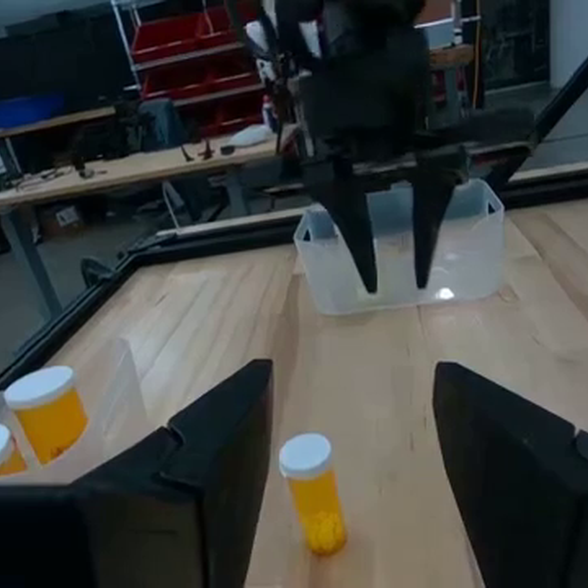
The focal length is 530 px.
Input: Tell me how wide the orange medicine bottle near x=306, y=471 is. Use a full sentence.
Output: To fit around the orange medicine bottle near x=306, y=471, the fingers should spread 2.1 cm.
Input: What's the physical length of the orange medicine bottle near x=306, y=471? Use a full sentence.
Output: The estimate for the length of the orange medicine bottle near x=306, y=471 is 6.7 cm.
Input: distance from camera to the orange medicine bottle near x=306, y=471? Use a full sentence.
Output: Judging by eye, the orange medicine bottle near x=306, y=471 is 25.5 cm from the camera.
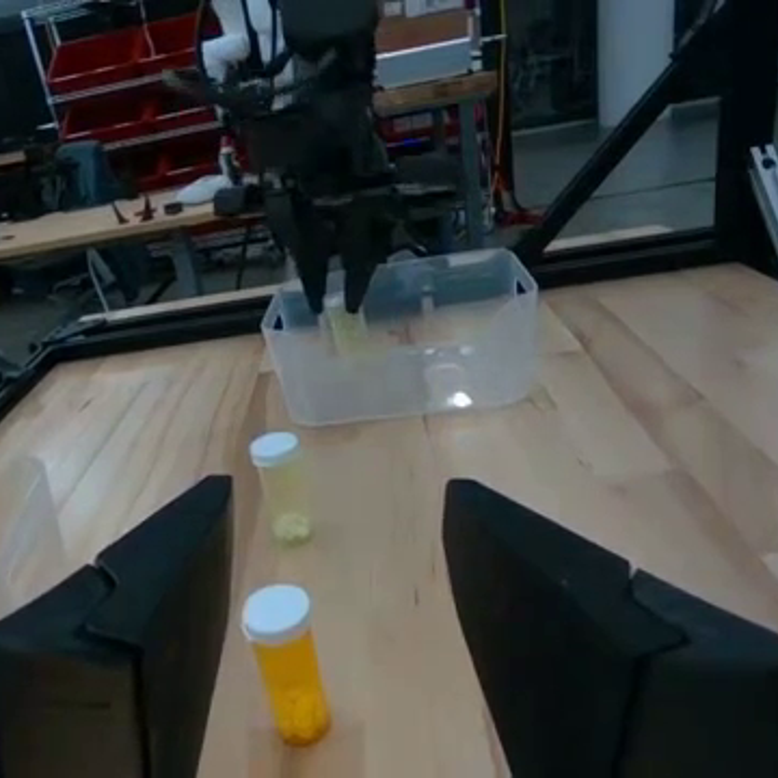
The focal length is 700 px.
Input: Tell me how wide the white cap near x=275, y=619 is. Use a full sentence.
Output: To fit around the white cap near x=275, y=619, the fingers should spread 2.5 cm.
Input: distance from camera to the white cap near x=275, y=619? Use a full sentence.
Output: Judging by eye, the white cap near x=275, y=619 is 26.0 cm from the camera.
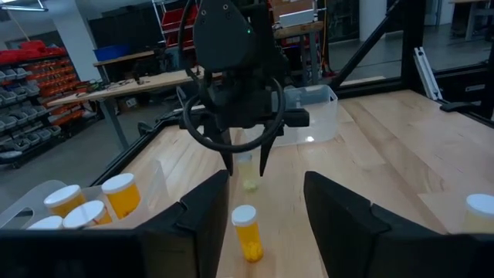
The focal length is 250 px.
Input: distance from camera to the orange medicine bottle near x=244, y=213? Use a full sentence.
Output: Judging by eye, the orange medicine bottle near x=244, y=213 is 26.4 cm from the camera.
